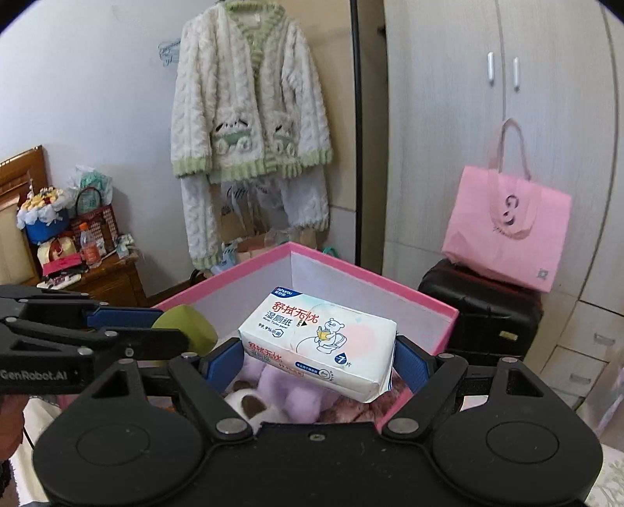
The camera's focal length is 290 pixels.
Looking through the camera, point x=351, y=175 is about 107.7 centimetres away.
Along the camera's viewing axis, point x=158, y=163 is 119.2 centimetres out.
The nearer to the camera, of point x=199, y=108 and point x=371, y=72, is point x=199, y=108.
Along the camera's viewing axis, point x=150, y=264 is 134.7 centimetres out.
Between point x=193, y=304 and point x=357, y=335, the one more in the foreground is point x=357, y=335.
